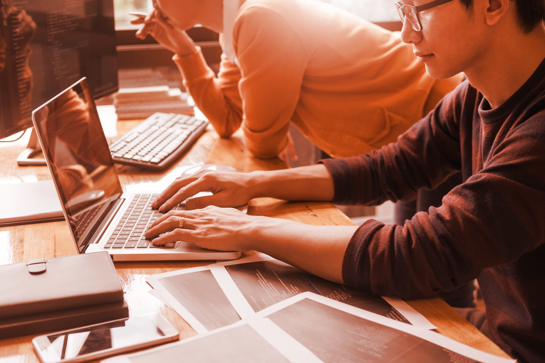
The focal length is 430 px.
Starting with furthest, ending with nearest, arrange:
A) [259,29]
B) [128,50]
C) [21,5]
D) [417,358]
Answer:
[128,50] → [259,29] → [21,5] → [417,358]

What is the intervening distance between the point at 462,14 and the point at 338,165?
43 centimetres

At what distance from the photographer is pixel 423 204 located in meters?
1.42

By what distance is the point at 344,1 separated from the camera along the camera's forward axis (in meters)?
2.14

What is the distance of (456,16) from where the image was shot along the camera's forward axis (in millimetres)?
699

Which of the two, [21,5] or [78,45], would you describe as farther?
[78,45]

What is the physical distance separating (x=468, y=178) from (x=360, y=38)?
65cm

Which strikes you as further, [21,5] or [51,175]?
[21,5]

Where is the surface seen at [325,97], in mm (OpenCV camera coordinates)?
(162, -255, 1305)

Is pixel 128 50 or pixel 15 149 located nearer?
pixel 15 149

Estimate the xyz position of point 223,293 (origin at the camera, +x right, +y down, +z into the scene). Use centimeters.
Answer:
(-7, 16, 63)

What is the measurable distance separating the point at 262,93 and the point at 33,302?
2.66ft

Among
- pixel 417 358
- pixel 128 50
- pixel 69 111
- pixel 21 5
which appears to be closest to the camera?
pixel 417 358

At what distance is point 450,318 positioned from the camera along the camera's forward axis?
601 millimetres

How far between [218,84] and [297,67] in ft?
1.36

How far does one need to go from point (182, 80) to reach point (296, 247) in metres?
1.38

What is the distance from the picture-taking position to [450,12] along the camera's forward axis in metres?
0.70

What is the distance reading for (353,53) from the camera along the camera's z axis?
126 cm

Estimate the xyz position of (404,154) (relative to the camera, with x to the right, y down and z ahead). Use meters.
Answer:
(0.31, -0.06, 1.01)

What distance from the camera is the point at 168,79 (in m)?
2.05

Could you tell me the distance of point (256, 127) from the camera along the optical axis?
1.25 meters

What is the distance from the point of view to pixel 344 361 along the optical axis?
0.50 m

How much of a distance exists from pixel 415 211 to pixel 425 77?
499mm
